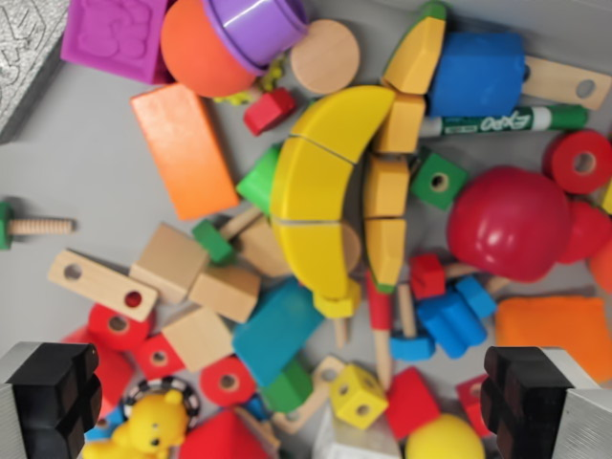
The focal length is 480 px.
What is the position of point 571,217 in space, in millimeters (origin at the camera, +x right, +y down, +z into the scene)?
(181, -2, 327)

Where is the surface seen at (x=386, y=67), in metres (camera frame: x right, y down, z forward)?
(0.058, -0.101, 0.328)

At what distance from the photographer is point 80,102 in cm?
35.0

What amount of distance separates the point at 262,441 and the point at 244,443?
0.081ft

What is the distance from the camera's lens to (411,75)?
0.294m

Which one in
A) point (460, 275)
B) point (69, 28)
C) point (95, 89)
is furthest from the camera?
point (460, 275)

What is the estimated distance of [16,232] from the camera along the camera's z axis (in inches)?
14.13

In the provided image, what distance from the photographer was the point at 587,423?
0.085 m

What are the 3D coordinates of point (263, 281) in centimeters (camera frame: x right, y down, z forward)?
(-2.9, 4.7, 39.0)

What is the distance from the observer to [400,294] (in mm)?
376

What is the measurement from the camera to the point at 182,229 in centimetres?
37.8

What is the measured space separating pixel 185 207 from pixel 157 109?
0.068 metres

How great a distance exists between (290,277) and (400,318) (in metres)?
0.094

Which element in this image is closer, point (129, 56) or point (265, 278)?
point (129, 56)

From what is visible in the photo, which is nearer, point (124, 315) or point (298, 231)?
point (298, 231)

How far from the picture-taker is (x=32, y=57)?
1.043 ft

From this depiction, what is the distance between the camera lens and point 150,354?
39.2 centimetres

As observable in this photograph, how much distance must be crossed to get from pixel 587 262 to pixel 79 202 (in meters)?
0.378

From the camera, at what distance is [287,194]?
0.957ft

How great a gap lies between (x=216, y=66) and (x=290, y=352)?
0.203 m

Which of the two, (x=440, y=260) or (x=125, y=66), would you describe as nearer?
(x=125, y=66)

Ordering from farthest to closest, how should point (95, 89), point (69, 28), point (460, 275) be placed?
1. point (460, 275)
2. point (95, 89)
3. point (69, 28)
